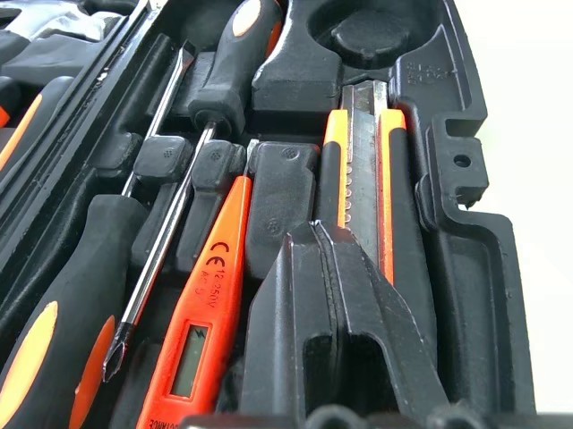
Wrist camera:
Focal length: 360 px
Query: Looking at this photo, would you say the surface at x=346, y=87 is nearer to the camera than the surface at x=335, y=371? Answer yes or no.
Result: No
Query: Of the two, the surface at x=119, y=35 and the surface at x=450, y=349, which one is farther back?
Result: surface at x=119, y=35
Query: Say whether the surface at x=58, y=65 is located less than 90 millimeters from the camera that shot this. Answer yes or no.
Result: No
Query: How far from the camera would you say the surface at x=540, y=177 is (millimetres)? Roughly is fine. Leave out the unit.
Result: 133
Query: Could you estimate how far the surface at x=421, y=161 is from the camera (millimetres)? Roughly is fine. Leave out the unit.
Result: 114
Query: Based on this photo, what's the distance between the surface at x=540, y=177 and the surface at x=335, y=371 (millimetres)? Roughly is fine. Leave out the unit.
Result: 121
